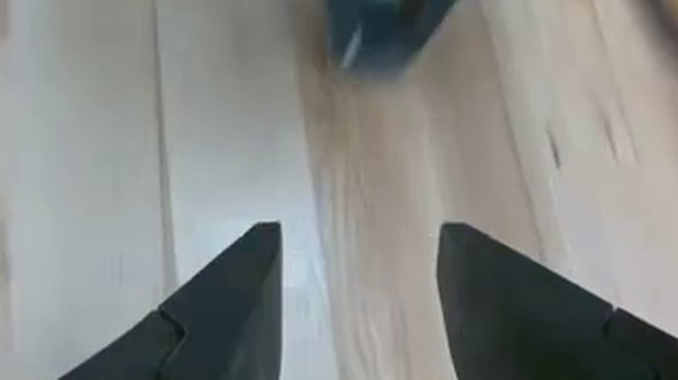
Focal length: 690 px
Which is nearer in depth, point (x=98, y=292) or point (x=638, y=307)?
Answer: That would be point (x=98, y=292).
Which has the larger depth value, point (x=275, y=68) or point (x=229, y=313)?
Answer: Farther: point (x=275, y=68)
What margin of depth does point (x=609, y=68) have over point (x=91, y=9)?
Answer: 6.9 centimetres more distance.
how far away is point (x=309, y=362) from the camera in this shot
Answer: Estimated at 20.0 centimetres.
